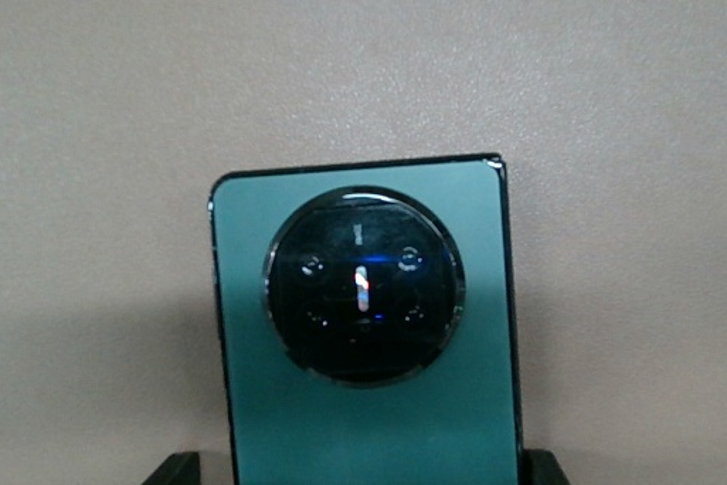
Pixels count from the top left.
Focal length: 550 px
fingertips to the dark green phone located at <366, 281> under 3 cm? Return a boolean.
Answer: False
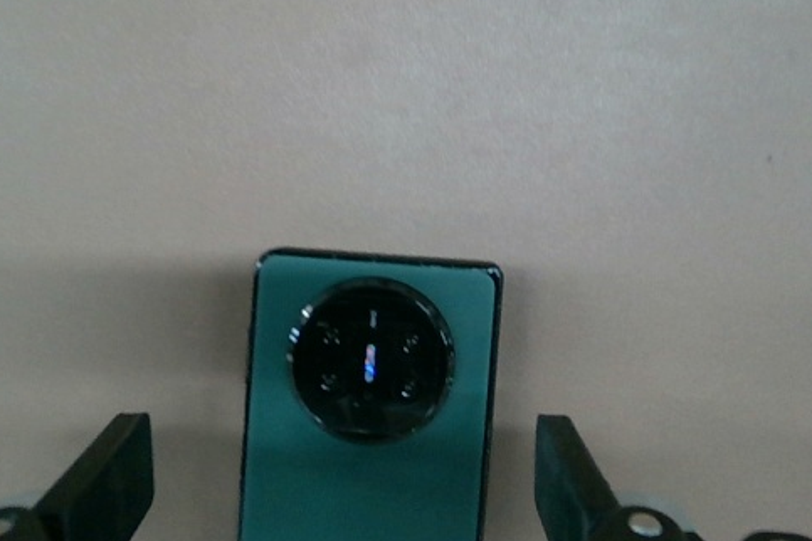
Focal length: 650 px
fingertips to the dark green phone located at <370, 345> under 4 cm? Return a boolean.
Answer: True
